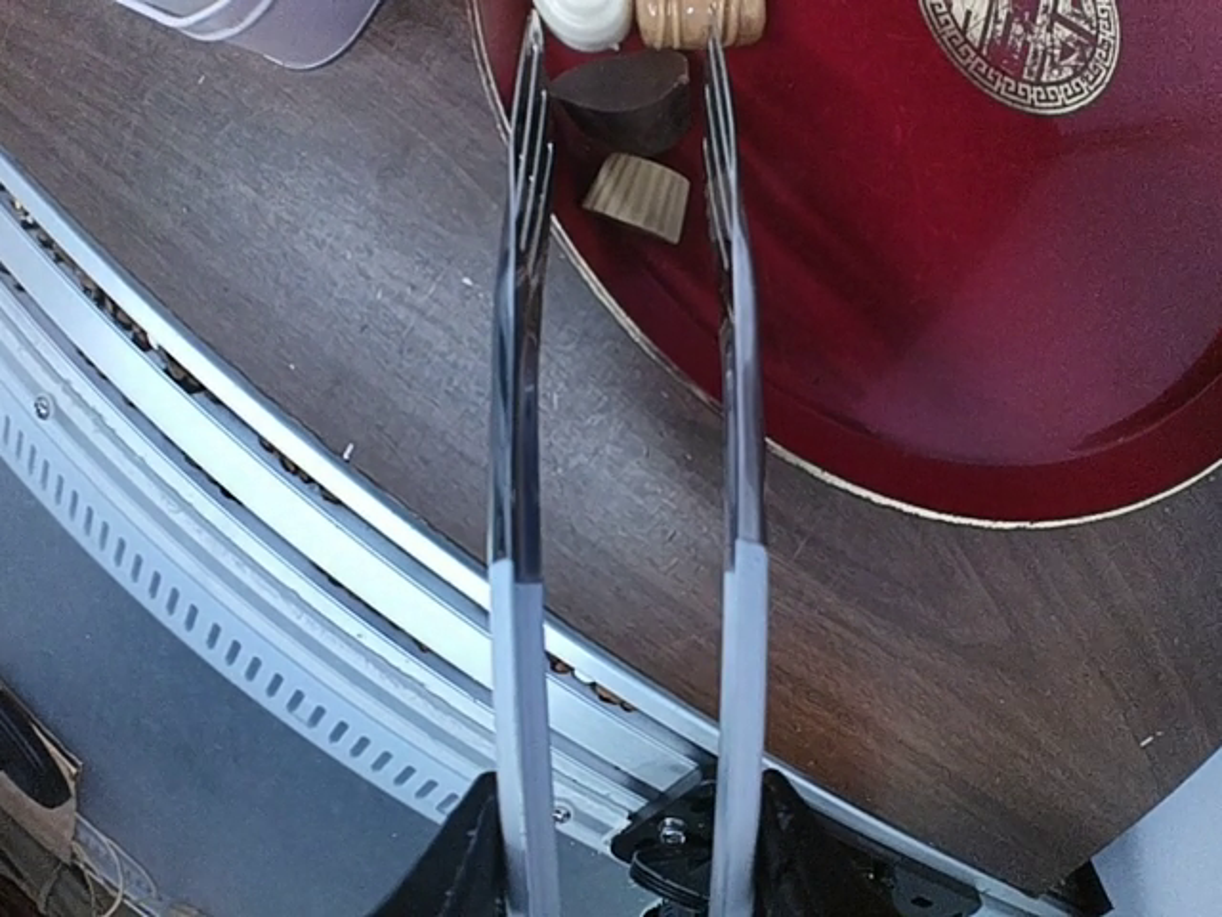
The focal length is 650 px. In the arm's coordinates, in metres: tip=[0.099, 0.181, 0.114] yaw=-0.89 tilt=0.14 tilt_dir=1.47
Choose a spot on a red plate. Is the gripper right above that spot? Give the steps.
Red plate: pixel (990, 276)
Spot straight below the gripper: (664, 523)
Offset right in the image ≈ 0.093 m
Offset up in the image ≈ 0.078 m
Image right, in the arm's axes = (cos(yaw), sin(yaw)) = (cos(-0.89), sin(-0.89)) = (0.629, -0.777)
Image up, in the arm's axes = (-sin(yaw), cos(yaw)) = (0.777, 0.629)
Move = offset right × image right + offset up × image up = 0.093 × (0.629, -0.777) + 0.078 × (0.777, 0.629) = (0.119, -0.023) m
Target = tip + move = (0.099, 0.181) + (0.119, -0.023) = (0.218, 0.158) m
Distance to move = √(0.119² + (-0.023)²) = 0.121 m
Lined up (within 0.02 m)? 0.121 ≥ 0.02, so no
